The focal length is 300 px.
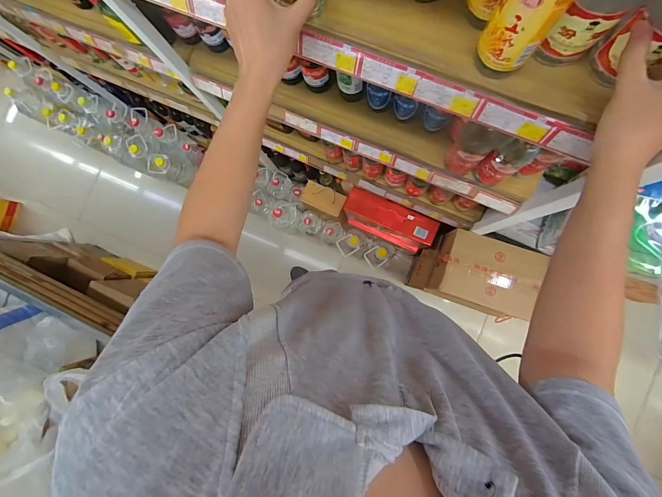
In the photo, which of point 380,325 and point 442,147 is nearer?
point 380,325

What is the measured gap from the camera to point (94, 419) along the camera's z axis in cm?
16.9

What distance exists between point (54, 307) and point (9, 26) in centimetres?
111.4

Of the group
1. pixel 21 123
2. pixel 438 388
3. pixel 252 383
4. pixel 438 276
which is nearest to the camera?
pixel 252 383

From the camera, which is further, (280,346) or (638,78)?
(638,78)

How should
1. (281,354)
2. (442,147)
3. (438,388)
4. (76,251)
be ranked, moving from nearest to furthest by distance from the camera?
1. (281,354)
2. (438,388)
3. (442,147)
4. (76,251)

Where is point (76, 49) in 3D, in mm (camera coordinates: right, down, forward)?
(-971, -760, 1150)

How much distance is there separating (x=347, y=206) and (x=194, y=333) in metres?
0.977

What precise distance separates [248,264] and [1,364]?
129.2 centimetres

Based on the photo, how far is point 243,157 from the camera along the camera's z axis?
0.413m

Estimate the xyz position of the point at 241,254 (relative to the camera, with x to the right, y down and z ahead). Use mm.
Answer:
(-584, 41, 1968)

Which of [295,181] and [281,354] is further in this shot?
[295,181]

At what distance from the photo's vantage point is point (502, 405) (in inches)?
11.57

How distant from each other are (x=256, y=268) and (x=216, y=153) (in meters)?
1.759

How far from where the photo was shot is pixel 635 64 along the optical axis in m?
0.305

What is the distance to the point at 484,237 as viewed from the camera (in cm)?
95.8

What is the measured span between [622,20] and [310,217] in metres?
1.283

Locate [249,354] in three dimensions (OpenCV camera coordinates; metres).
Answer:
(-0.061, 0.079, 0.223)

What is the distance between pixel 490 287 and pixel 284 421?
3.004 ft

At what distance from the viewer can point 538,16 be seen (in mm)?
298

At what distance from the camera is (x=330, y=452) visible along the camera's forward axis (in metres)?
0.179

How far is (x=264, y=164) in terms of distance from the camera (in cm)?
144.7

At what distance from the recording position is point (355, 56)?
42.4cm
